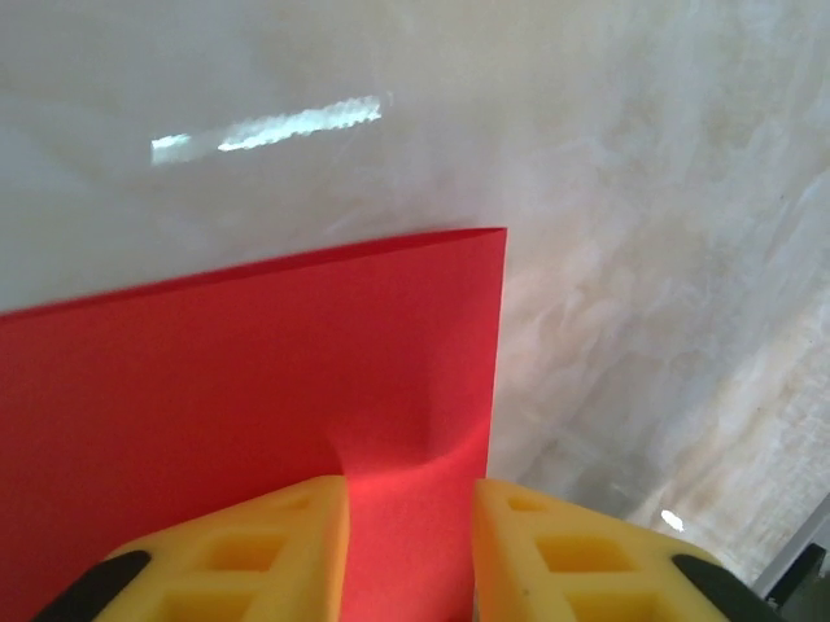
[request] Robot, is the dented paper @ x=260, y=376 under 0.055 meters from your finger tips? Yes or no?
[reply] Yes
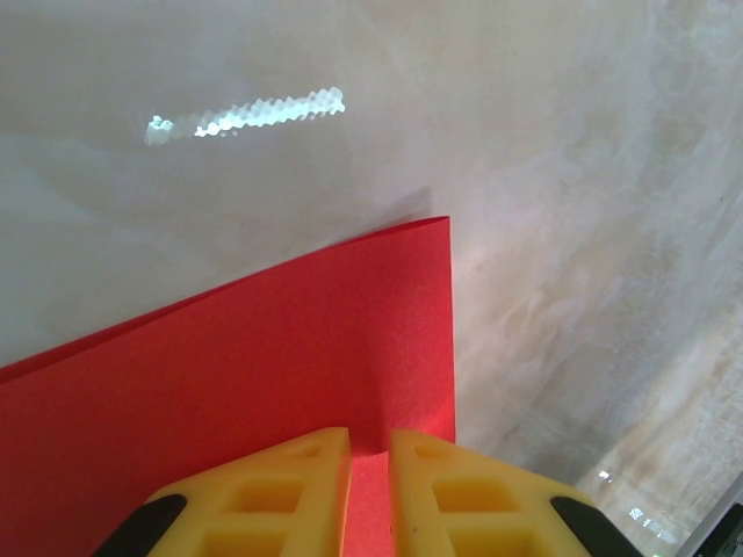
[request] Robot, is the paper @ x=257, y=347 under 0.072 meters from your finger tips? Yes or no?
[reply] Yes
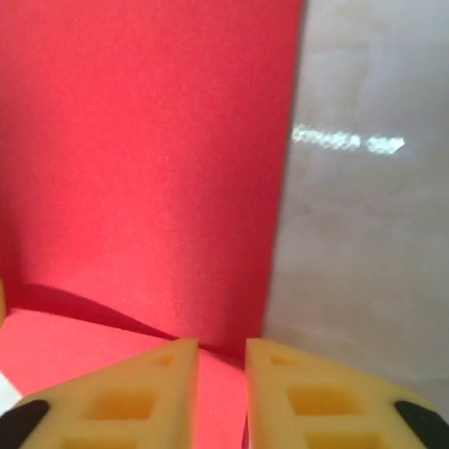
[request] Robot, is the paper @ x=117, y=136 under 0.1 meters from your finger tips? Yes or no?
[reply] Yes
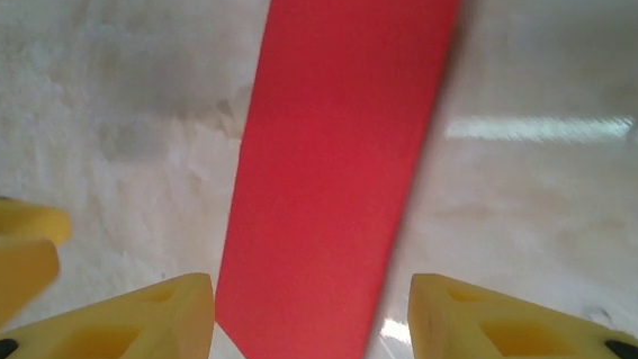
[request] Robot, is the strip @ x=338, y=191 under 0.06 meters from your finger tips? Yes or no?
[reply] No
